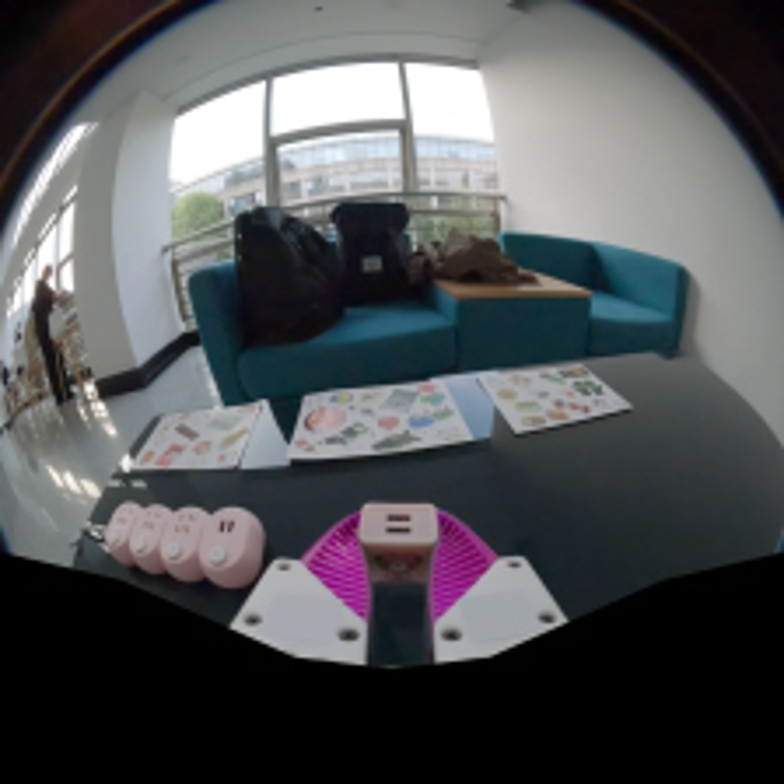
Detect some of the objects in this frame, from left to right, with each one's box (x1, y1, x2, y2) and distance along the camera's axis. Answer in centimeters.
1. pink power strip: [105, 504, 266, 588], 18.5 cm
2. sticker sheet: [133, 402, 262, 472], 37.2 cm
3. teal sofa: [189, 259, 455, 406], 75.9 cm
4. black backpack: [234, 206, 343, 346], 69.3 cm
5. sticker sheet: [287, 382, 472, 458], 38.7 cm
6. black backpack: [329, 203, 416, 304], 104.1 cm
7. brown cloth: [406, 228, 536, 284], 79.8 cm
8. sticker sheet: [480, 364, 634, 434], 39.3 cm
9. teal sofa: [497, 231, 690, 357], 103.1 cm

